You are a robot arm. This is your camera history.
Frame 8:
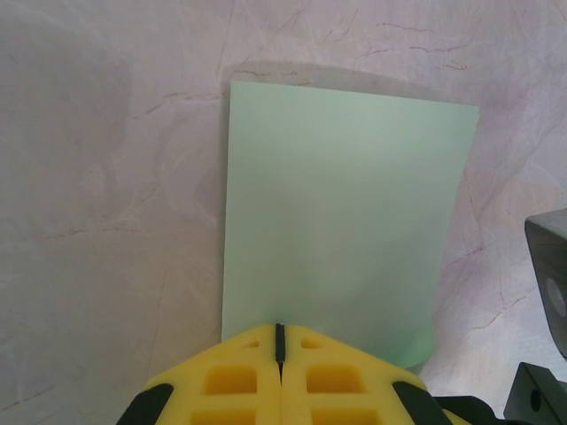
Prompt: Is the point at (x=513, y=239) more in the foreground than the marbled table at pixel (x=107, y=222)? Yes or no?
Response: no

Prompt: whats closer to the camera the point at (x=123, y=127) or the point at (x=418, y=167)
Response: I'd say the point at (x=123, y=127).

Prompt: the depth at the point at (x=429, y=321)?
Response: I'd estimate 146 millimetres.

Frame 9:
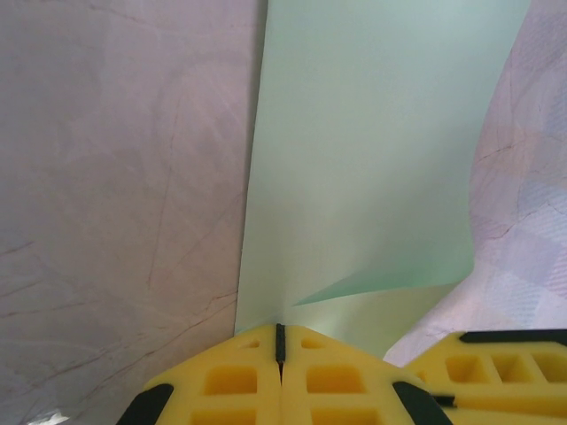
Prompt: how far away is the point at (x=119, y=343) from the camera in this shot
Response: Maybe 67 millimetres.

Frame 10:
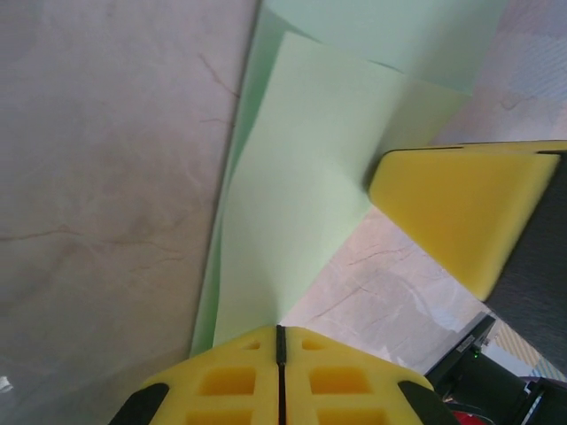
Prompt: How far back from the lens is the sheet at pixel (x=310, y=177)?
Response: It's about 83 millimetres away.

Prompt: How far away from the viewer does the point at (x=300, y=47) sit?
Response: 65 millimetres or so.

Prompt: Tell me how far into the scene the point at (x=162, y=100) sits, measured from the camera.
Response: About 52 millimetres from the camera.

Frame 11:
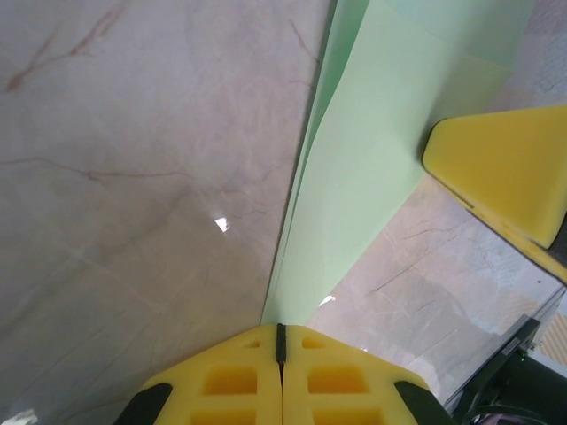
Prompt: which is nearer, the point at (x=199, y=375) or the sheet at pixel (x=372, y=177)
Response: Looks like the point at (x=199, y=375).

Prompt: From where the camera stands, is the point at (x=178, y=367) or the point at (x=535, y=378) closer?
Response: The point at (x=178, y=367) is the nearer one.

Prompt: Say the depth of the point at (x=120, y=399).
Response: Approximately 69 millimetres.

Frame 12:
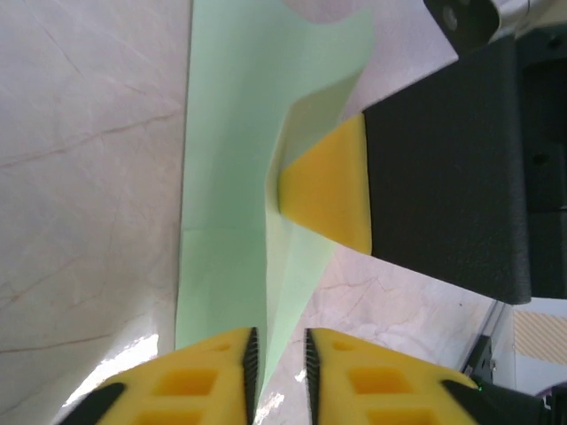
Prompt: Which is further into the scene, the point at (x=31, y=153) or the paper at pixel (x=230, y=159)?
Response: The paper at pixel (x=230, y=159) is deeper.

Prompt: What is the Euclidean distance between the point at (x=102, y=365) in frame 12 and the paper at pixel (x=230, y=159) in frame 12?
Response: approx 77 millimetres

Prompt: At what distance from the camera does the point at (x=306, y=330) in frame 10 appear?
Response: The camera is 85 millimetres from the point at (x=306, y=330) in frame 10.

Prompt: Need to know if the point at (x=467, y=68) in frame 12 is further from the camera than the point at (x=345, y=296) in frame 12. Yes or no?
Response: no

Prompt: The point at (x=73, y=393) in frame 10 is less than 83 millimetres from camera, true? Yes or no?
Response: yes

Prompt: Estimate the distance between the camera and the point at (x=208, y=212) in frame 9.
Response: Close to 69 millimetres.

